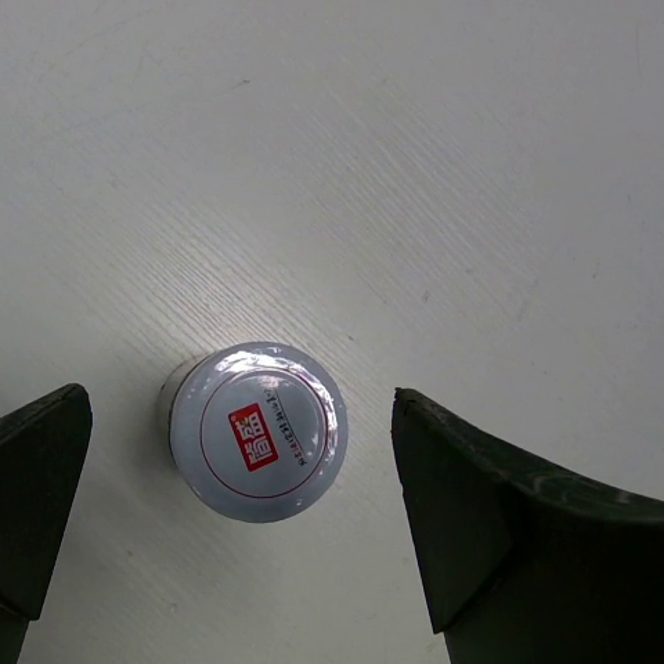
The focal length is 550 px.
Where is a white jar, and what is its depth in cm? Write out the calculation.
Position in the image: (257, 451)
Edge pixels: (229, 349), (290, 517)
Size in pixels = sqrt((290 - 229)^2 + (517 - 349)^2) = 179 px
True size: about 6.0 cm
Distance = focal length * true size / size in pixels = 550 * 6.0 / 179 = 18.4 cm
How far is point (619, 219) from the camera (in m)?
0.343
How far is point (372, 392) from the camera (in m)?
0.294
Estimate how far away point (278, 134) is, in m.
0.292
